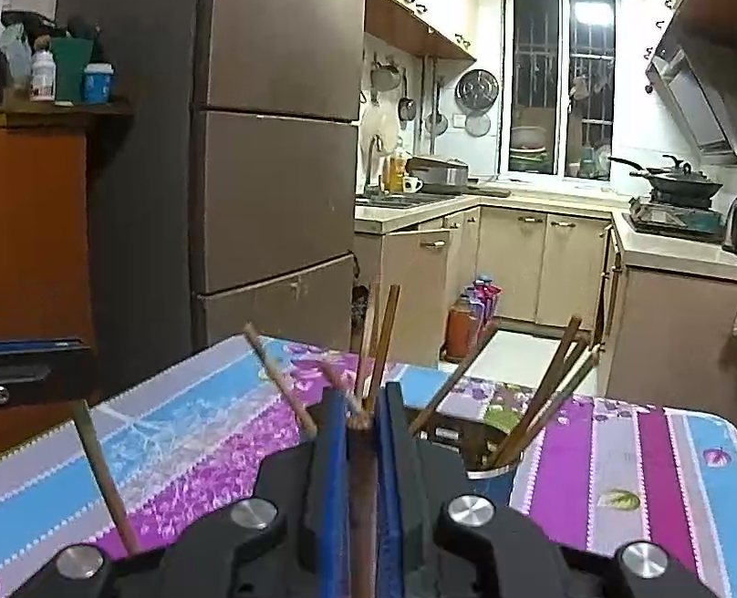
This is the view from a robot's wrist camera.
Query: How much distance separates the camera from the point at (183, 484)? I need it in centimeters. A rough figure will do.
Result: Roughly 50 centimeters
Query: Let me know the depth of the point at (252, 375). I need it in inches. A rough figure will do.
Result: Roughly 30 inches
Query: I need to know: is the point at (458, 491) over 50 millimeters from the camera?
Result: Yep
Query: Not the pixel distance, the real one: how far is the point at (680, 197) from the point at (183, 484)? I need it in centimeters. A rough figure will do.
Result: Roughly 215 centimeters
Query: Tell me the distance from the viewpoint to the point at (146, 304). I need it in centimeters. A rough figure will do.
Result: Roughly 111 centimeters
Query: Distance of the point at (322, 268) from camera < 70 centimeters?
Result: Nope
